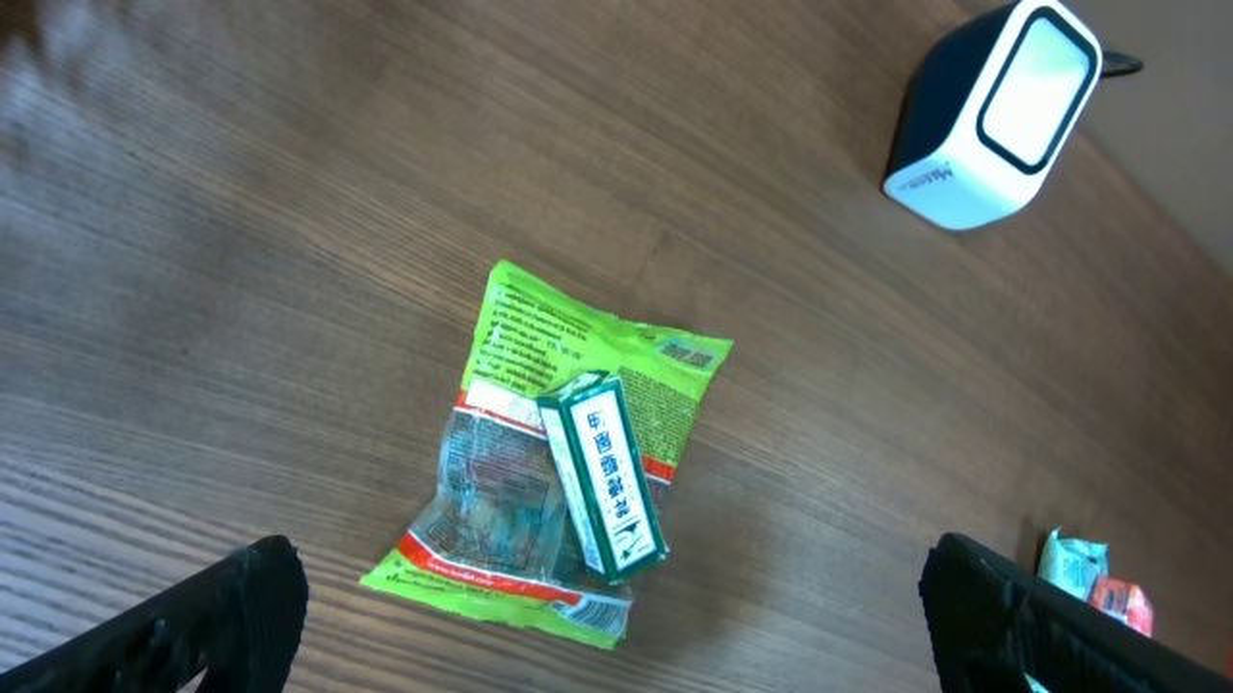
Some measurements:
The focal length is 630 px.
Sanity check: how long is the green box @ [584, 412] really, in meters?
0.097 meters
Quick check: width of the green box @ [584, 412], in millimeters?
37 millimeters
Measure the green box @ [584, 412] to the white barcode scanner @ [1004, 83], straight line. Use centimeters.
32.4 centimeters
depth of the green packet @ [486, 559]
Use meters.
0.282 meters
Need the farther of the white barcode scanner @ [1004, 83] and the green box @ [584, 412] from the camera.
the white barcode scanner
